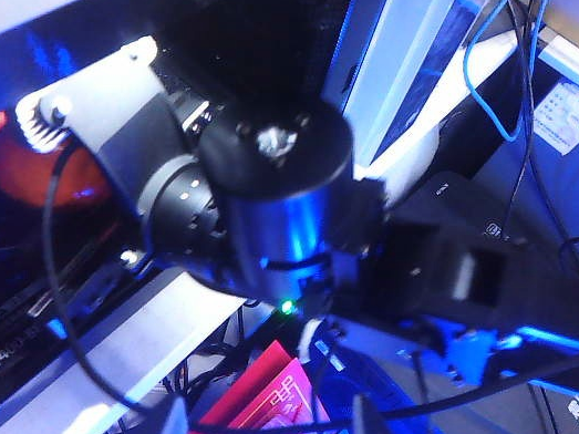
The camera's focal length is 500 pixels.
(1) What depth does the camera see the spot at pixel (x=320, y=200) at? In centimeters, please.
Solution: 19 cm
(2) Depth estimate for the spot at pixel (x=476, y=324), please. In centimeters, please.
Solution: 21 cm
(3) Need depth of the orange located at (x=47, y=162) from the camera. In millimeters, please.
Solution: 249 mm
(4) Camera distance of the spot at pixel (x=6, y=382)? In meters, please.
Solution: 0.28 m
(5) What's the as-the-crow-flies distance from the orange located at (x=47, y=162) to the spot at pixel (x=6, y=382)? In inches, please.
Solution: 5 in
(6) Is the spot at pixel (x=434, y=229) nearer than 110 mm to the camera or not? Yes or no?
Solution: No
